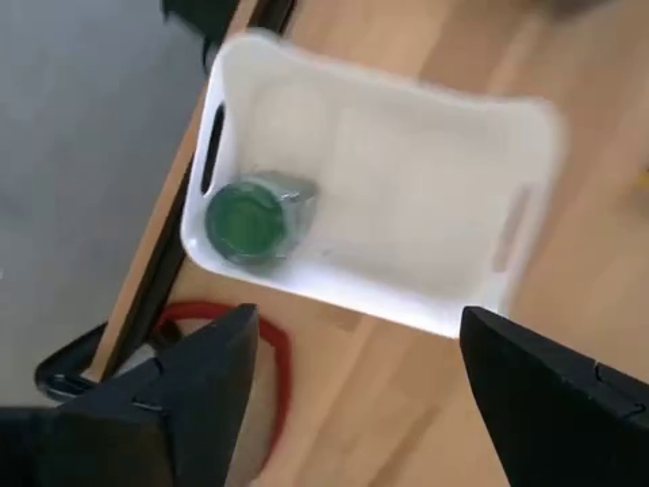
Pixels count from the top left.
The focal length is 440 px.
**What is the Euclidean distance from the gripper fingertips to the green-capped oregano jar at <261, 207>, in centimeters? No need to be exact.**
About 15 centimeters.

